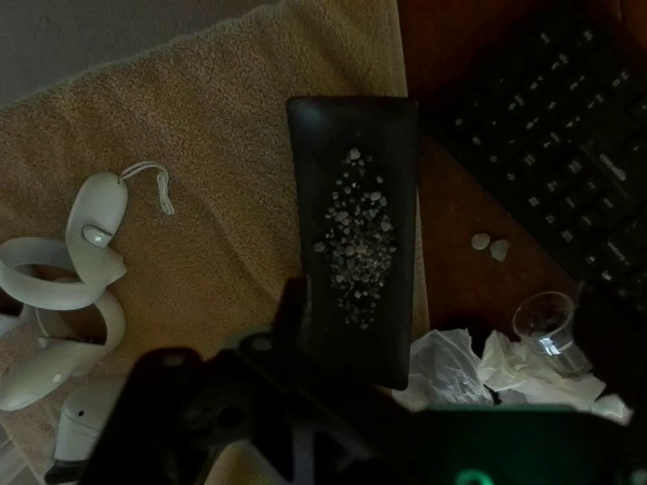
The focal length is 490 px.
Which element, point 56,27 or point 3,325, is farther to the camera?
point 3,325

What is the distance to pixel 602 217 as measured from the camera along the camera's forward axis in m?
0.36

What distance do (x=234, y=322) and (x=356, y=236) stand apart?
16.9cm

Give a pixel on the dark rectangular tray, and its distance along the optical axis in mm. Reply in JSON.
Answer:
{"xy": [352, 124], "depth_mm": 378}

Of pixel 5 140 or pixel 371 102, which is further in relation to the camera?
pixel 5 140

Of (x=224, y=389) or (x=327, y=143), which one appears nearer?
(x=224, y=389)

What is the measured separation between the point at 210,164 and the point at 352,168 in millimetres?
129

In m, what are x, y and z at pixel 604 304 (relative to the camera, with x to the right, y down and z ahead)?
(0.081, 0.018, 0.139)

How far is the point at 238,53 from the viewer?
1.310 feet

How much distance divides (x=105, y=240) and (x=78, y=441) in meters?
0.20

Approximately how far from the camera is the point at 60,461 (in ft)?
1.68

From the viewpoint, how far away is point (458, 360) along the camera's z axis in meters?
0.42

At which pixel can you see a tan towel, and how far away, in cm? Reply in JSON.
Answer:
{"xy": [221, 202], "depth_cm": 44.7}

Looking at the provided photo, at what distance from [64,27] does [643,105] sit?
486 mm

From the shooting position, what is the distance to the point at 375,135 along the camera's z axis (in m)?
0.38

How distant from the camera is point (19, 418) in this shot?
2.131ft

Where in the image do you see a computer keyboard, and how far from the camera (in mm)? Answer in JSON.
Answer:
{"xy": [613, 169], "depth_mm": 348}

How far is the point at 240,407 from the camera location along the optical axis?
0.12m

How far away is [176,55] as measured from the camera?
41.5cm

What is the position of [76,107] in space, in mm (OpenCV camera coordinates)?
(-221, -122, 457)
